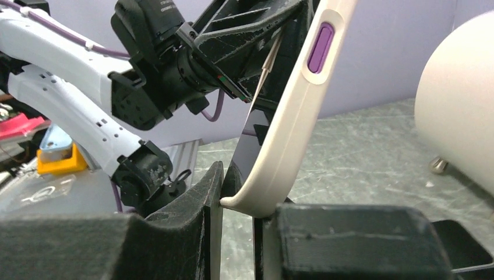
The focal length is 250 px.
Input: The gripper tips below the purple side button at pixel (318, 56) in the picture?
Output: yes
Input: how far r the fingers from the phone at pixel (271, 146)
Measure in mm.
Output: 82
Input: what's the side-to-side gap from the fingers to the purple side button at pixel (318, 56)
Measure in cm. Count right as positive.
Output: 2.6
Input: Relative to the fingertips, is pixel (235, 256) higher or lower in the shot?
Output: lower
